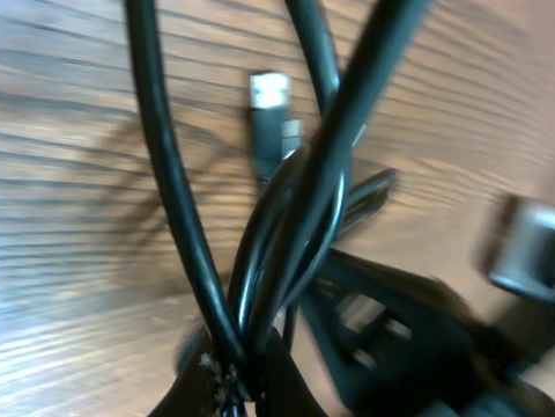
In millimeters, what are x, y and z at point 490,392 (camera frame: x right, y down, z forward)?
(78, 67, 143)

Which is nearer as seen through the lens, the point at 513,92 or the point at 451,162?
the point at 451,162

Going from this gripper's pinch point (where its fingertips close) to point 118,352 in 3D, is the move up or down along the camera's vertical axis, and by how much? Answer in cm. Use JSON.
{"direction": "down", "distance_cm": 2.7}

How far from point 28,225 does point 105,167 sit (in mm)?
28

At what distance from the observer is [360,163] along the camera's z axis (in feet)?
0.750

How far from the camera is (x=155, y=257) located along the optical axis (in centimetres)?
14.5

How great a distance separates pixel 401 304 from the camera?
0.557 feet

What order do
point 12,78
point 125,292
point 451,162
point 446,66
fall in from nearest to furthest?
point 12,78
point 125,292
point 446,66
point 451,162

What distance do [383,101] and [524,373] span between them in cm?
14.3

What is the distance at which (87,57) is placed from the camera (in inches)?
3.77

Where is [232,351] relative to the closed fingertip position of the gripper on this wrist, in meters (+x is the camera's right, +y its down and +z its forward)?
(-0.002, -0.002, -0.011)

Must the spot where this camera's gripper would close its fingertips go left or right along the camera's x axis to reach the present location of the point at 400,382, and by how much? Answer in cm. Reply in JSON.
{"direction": "right", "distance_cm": 6.2}

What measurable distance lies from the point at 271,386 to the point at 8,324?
0.099 metres

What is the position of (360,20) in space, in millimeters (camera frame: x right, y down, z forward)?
(36, -83, 168)

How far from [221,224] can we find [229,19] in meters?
0.081

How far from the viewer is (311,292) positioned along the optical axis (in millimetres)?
186

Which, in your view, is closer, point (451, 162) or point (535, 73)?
point (451, 162)

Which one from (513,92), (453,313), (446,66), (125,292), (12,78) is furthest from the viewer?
(513,92)

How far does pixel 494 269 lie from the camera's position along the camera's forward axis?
0.548 ft

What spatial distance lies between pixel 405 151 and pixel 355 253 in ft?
0.263

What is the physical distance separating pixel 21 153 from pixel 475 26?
27.6 centimetres

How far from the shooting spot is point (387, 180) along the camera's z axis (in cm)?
26.3

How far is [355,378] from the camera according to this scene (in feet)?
0.577

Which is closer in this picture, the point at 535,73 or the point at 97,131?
the point at 97,131

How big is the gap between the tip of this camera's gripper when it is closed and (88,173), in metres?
0.068

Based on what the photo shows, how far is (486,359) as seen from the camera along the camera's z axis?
15.7cm

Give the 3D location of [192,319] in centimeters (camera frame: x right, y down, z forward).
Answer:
(-4.2, 5.4, 18.1)
